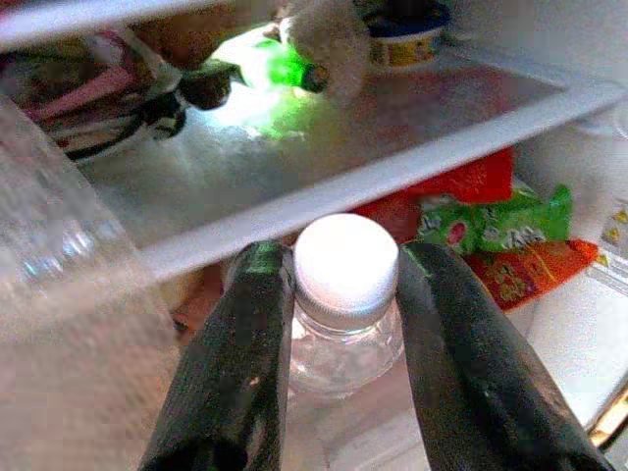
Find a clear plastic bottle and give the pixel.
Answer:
[342, 344]

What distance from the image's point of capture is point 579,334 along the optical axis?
528 mm

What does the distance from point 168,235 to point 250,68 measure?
286 millimetres

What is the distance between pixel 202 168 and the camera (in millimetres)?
378

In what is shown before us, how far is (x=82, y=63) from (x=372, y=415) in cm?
54.8

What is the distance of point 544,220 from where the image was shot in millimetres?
395

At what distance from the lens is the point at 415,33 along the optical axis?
1.580ft

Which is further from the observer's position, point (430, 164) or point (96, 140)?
point (96, 140)

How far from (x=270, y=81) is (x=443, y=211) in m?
0.26

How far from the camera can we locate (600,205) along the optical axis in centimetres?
42.7

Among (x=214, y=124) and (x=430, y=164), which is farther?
(x=214, y=124)

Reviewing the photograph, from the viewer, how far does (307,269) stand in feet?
0.30

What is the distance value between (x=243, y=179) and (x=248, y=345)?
11.74 inches

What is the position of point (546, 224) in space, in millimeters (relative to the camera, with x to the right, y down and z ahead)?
(228, -11, 398)

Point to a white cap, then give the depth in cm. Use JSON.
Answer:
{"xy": [344, 270], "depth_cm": 9.1}

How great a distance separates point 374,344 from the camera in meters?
0.11

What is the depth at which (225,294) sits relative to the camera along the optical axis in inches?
2.99

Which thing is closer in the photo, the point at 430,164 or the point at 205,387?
the point at 205,387

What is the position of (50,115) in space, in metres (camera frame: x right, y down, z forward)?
(-0.257, -0.115, 0.381)
